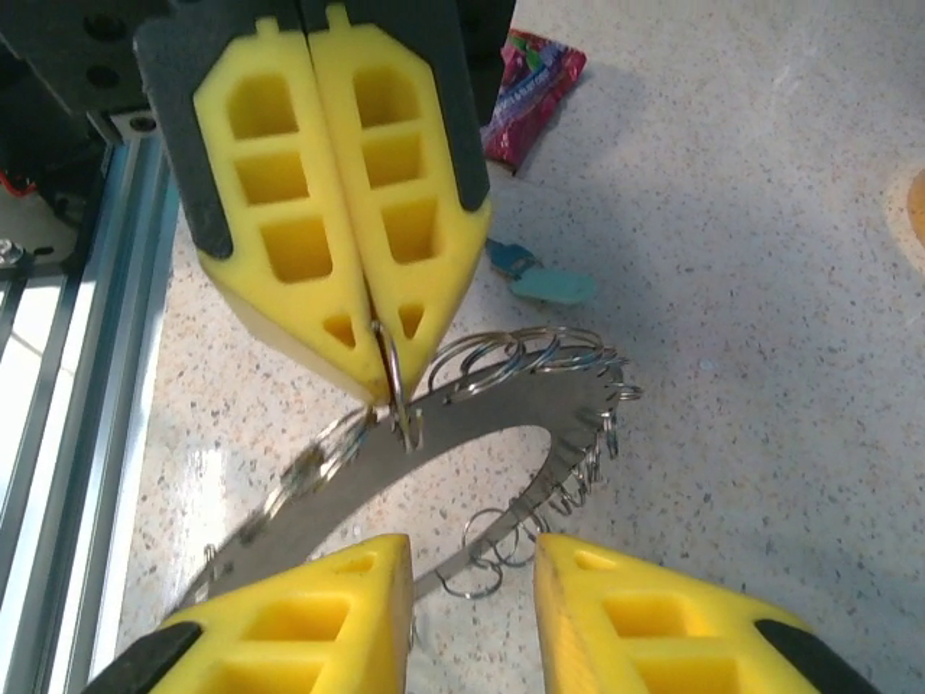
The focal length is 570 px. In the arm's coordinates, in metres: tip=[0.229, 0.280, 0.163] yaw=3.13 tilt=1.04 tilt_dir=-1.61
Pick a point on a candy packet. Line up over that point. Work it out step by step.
Candy packet: at (544, 68)
Spot straight below the gripper: (455, 656)
Gap right in the picture ≈ 0.059 m
Gap up in the picture ≈ 0.356 m
Picture right, in the arm's axes = (cos(yaw), sin(yaw)) = (cos(3.13), sin(3.13)) = (-1.000, 0.012)
Picture up, in the arm's axes = (-sin(yaw), cos(yaw)) = (-0.012, -1.000)
Move = gap right × picture right + gap up × picture up = 0.059 × (-1.000, 0.012) + 0.356 × (-0.012, -1.000) = (-0.063, -0.355) m
New position = tip + move = (0.229, 0.280) + (-0.063, -0.355) = (0.166, -0.075) m
Distance to move = √((-0.063)² + (-0.355)²) = 0.361 m
Lined up before moving (within 0.02 m)? 0.361 ≥ 0.02, so no
